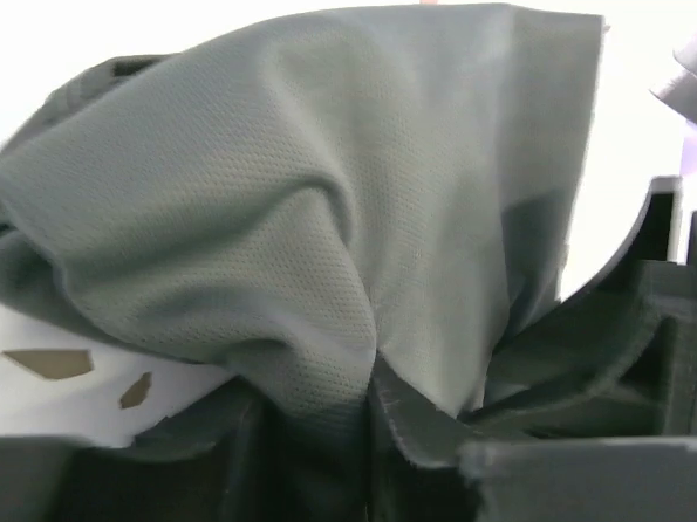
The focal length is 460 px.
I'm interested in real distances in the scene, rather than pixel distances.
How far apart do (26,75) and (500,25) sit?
0.465 feet

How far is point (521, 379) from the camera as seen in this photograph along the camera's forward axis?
0.708ft

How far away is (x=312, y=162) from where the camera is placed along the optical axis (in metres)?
0.096

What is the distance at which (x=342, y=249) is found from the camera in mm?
100

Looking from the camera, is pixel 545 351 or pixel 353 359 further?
pixel 545 351

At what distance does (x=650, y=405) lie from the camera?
132mm

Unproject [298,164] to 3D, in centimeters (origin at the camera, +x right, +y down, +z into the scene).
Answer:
(-1.0, -2.0, 9.3)

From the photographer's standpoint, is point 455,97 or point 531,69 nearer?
point 455,97

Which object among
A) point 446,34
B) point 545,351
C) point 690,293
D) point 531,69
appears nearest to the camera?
point 690,293

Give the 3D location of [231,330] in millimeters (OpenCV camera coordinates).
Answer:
(-23, 14, 91)

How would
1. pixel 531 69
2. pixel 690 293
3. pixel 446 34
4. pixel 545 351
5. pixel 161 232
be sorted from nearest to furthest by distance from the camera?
pixel 161 232 < pixel 690 293 < pixel 446 34 < pixel 531 69 < pixel 545 351

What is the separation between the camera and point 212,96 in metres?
0.087

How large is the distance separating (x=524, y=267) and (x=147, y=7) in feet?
0.576

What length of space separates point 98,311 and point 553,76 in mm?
178

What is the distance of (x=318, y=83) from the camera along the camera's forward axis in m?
0.103

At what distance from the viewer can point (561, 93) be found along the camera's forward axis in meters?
0.182

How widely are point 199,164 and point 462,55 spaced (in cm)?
9.9

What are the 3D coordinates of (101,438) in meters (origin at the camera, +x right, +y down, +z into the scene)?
(-0.063, 0.045, 0.114)

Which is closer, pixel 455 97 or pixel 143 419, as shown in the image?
pixel 143 419

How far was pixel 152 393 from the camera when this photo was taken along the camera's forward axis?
12.2 cm

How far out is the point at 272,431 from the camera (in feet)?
0.328

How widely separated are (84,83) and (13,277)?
0.143 feet

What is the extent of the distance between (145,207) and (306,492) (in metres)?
0.074
